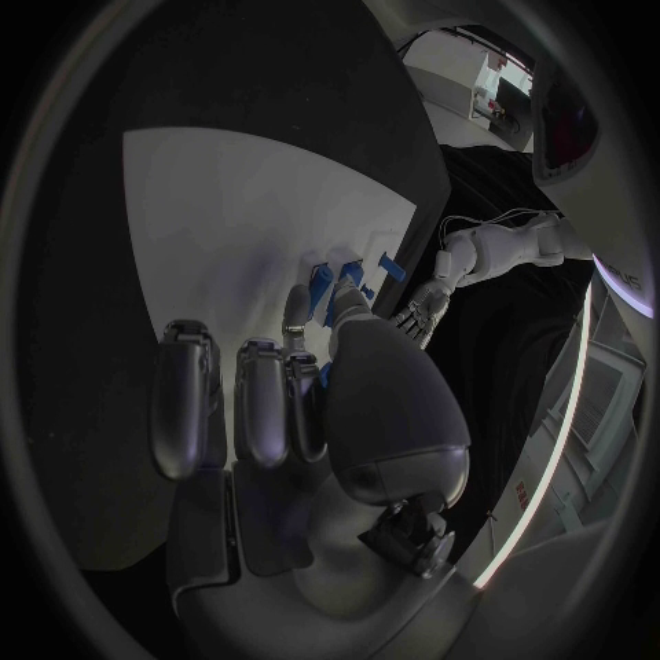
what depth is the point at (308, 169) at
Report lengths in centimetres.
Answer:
10.8 cm
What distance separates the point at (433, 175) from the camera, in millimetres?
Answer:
295 mm
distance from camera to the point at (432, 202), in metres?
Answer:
0.393 m
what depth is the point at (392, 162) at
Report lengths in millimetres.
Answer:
173 mm
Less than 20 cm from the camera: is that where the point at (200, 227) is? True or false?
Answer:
True
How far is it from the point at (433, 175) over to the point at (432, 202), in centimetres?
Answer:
11.2 cm
